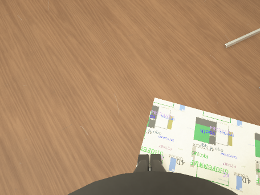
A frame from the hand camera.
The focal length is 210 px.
* **sensor-to-point (203, 73) distance:** 24.8 cm
* **viewer distance to point (61, 81):** 23.5 cm
* **Euclidean point (85, 38)–point (138, 75):** 8.5 cm
* **closer: point (251, 116) or point (137, 35):** point (251, 116)
* **distance from camera to point (138, 75):** 24.3 cm
* **point (85, 38) depth value:** 26.6 cm
* **point (248, 8) camera depth:** 31.3 cm
* **distance between point (203, 73) and point (251, 116):** 7.1 cm
